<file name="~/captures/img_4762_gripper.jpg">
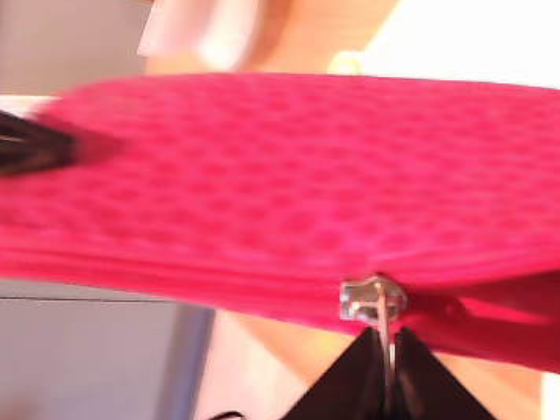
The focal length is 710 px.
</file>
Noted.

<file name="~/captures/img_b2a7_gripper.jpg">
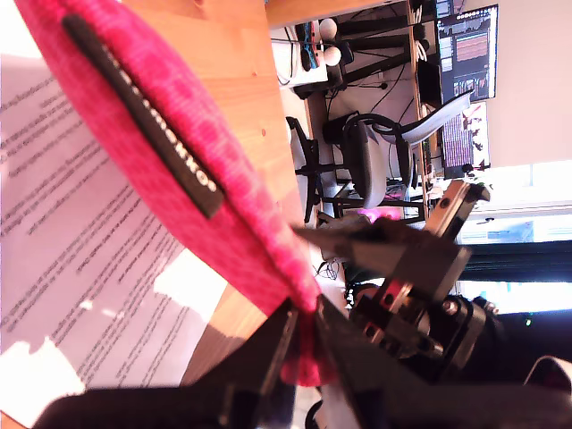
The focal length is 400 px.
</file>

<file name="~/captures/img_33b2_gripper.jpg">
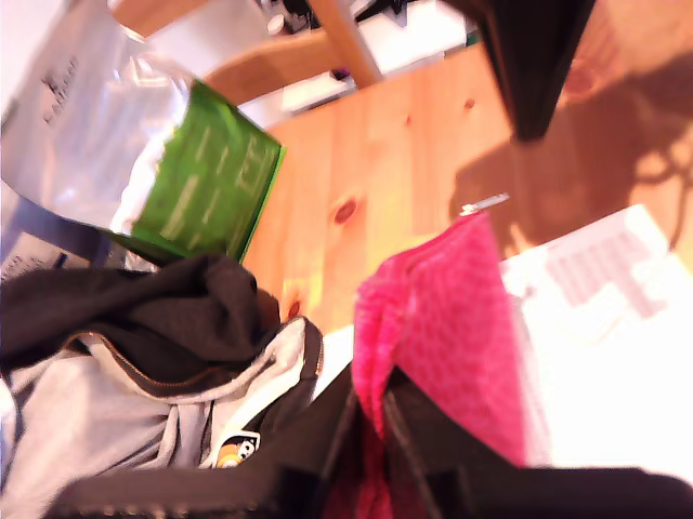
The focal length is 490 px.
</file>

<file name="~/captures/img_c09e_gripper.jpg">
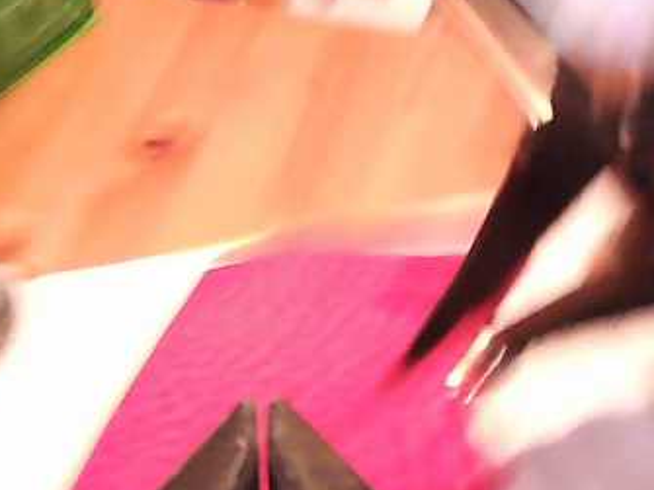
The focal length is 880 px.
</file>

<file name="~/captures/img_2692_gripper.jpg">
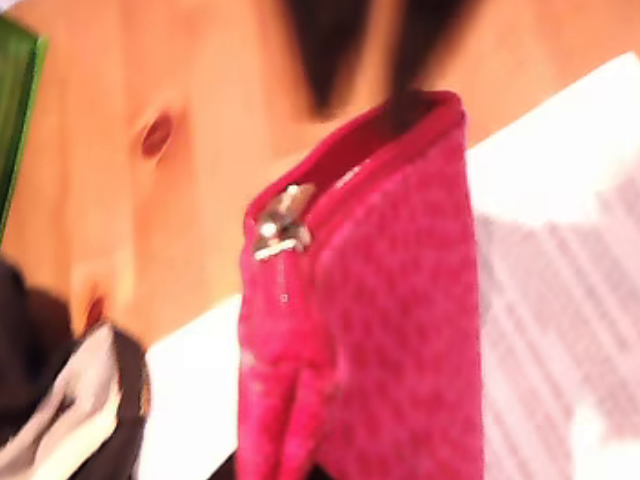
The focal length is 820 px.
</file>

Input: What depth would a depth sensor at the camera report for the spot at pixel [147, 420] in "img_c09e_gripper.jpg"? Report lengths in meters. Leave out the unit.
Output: 0.32
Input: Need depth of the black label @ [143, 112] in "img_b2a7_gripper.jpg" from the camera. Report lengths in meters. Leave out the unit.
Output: 0.09
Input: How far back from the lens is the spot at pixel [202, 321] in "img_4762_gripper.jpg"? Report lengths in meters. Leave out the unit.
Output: 2.31
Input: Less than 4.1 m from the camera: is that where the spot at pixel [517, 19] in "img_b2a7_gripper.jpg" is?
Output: Yes
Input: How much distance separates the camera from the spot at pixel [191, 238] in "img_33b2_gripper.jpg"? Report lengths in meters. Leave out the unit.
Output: 0.47
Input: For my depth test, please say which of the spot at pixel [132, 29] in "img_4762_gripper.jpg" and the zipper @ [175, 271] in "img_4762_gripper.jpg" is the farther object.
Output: spot at pixel [132, 29] in "img_4762_gripper.jpg"
